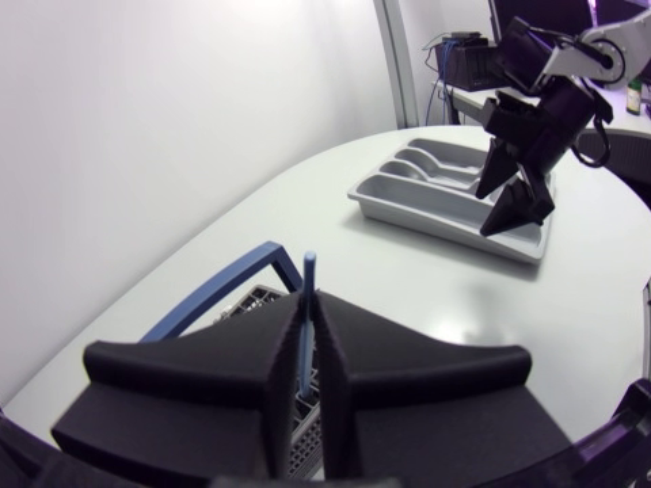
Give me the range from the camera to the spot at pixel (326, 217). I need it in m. 0.615 m
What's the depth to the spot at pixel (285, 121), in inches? 32.3 in
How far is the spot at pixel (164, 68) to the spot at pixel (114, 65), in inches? 4.6 in
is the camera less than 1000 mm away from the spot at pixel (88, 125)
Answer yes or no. yes
